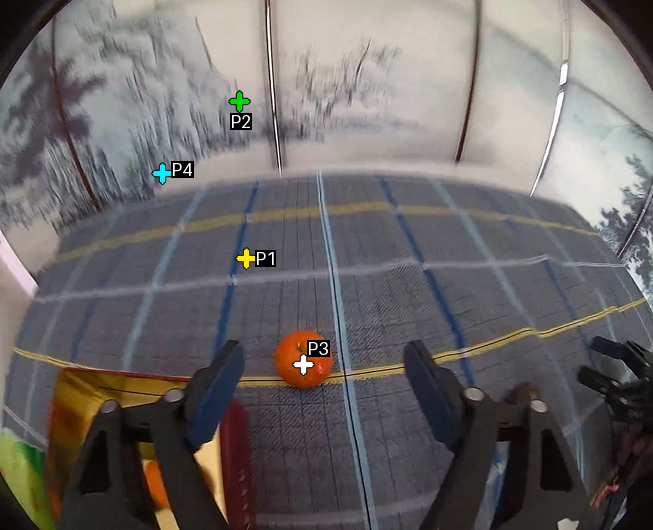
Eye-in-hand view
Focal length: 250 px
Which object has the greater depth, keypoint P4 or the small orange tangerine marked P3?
The more distant is keypoint P4.
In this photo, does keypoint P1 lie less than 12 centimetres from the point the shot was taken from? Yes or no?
no
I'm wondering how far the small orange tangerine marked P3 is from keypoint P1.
15.9 centimetres or so.
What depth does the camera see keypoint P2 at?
Its depth is about 39.6 centimetres.
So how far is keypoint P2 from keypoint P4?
That's roughly 23.3 centimetres.
